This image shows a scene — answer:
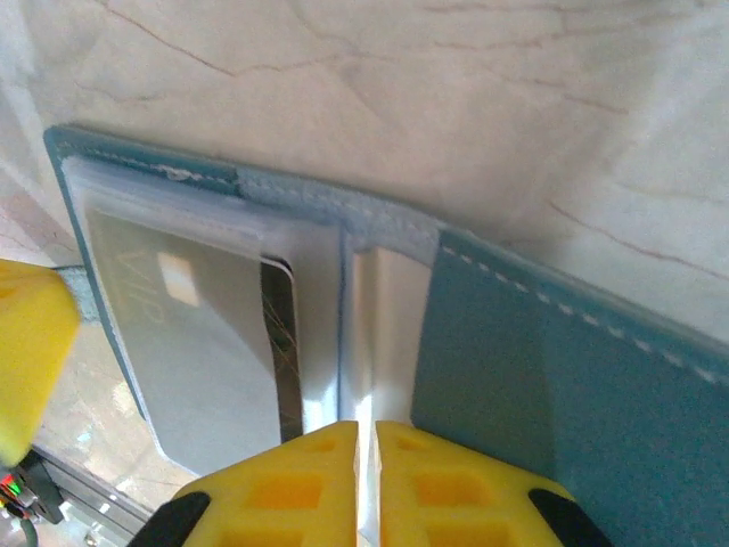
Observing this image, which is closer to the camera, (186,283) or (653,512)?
(653,512)

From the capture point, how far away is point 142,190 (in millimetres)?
87

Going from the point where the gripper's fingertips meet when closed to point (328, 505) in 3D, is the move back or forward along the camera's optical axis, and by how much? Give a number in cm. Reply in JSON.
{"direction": "back", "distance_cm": 3.2}

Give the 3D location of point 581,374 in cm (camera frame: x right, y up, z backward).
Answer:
(3.3, -1.5, -6.6)

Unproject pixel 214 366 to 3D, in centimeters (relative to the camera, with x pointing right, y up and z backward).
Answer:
(-3.2, -2.0, -9.8)

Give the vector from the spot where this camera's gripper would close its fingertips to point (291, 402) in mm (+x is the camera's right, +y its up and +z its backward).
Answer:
(-16, 8, -1)

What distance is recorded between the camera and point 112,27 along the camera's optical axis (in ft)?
0.28

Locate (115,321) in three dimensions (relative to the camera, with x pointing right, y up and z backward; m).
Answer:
(-0.061, -0.012, -0.111)

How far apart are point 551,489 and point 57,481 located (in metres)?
0.33

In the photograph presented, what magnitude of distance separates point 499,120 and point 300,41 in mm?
33

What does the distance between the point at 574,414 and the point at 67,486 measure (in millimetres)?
317

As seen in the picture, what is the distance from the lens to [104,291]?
10.6 cm

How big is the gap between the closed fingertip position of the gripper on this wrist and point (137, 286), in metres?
0.06

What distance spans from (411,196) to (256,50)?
3.5cm

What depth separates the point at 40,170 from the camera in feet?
0.39

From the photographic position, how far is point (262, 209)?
8.2 centimetres

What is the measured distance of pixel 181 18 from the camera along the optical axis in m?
0.08

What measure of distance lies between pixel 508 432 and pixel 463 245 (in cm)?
3.3

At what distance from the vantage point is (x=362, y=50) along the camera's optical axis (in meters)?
0.07

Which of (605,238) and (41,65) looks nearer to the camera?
(605,238)

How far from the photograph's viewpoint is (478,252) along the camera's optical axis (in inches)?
2.72

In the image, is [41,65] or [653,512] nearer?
[653,512]

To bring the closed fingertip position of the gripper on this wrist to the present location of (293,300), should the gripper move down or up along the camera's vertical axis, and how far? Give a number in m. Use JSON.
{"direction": "up", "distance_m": 0.031}

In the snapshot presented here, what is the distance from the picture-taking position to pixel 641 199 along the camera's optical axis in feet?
0.19

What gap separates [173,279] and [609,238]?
78mm
